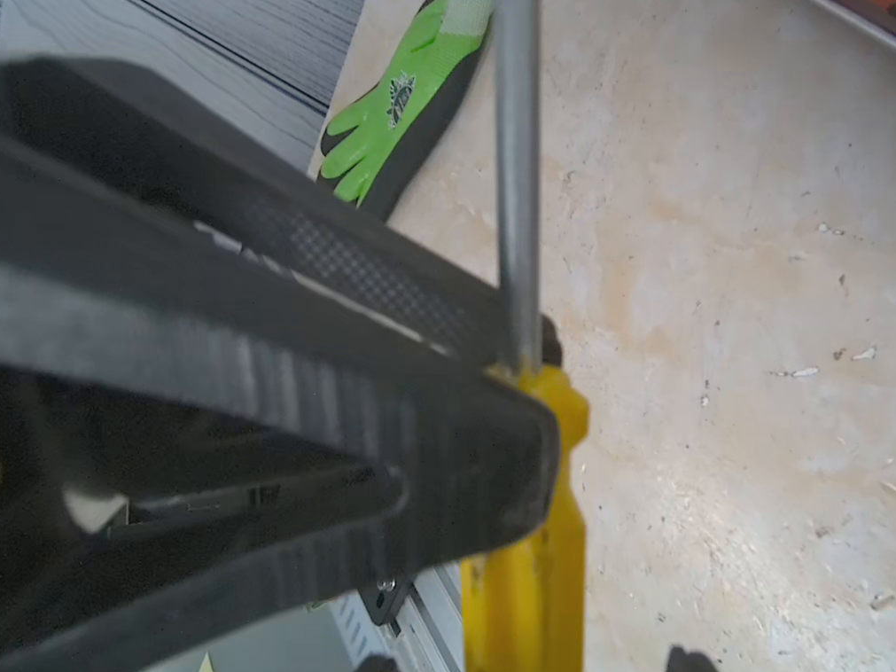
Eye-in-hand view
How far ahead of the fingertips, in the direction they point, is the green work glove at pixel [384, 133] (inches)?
14 inches
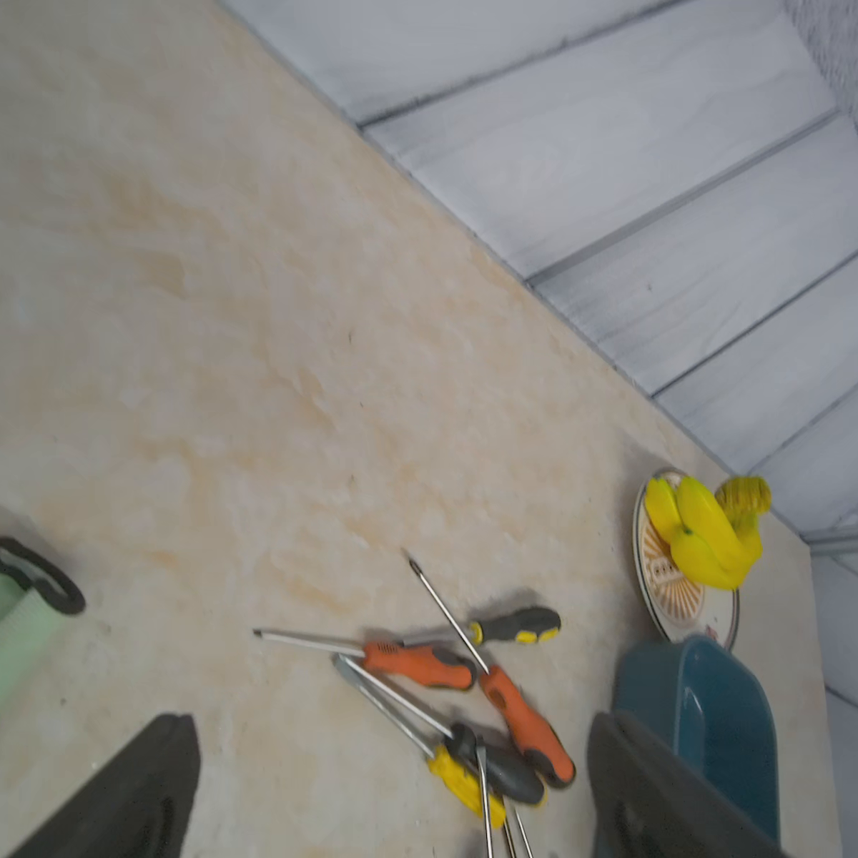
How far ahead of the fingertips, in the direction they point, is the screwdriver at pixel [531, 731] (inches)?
6 inches
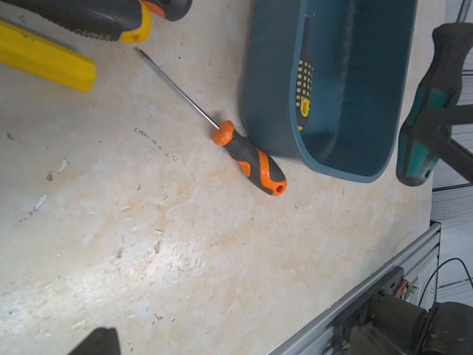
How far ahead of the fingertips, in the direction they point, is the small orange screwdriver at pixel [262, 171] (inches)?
5 inches
